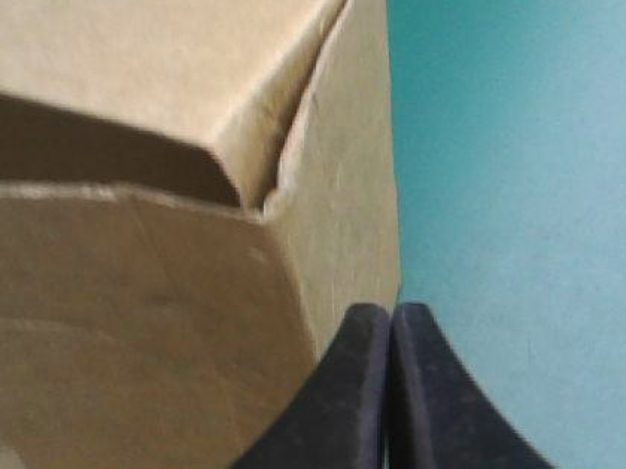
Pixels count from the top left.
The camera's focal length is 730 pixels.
on the wrist cam picture how far up or down is the box @ (151, 216) from where the fingers aim
(in centimeters) Move 1.0 centimetres up.
how far left-right is the box @ (151, 216) relative to the hand
(in centimeters) About 4.8 centimetres to the left, I think.
fingertips to the box @ (151, 216), forward component along the tool axis only (centimeters)? 3.4 centimetres ahead.
